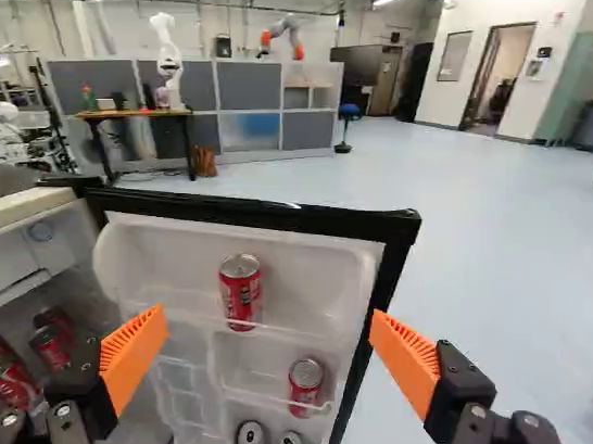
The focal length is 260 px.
[request] what length is the red can
Round it. Tell me briefly.
[reply] Around 11 centimetres, longest side.
[request] Camera distance of the red can? Round it. Answer in a sentence.
[reply] The red can sits about 34 centimetres away.
[request] Across, is the red can bigger than 8 centimetres?
[reply] No.
[request] What depth does the camera see the fridge at? Round it. Tell me briefly.
[reply] 32 centimetres.
[request] how far away is the fridge from the red can
Round it. Answer in a sentence.
[reply] That's roughly 31 centimetres.
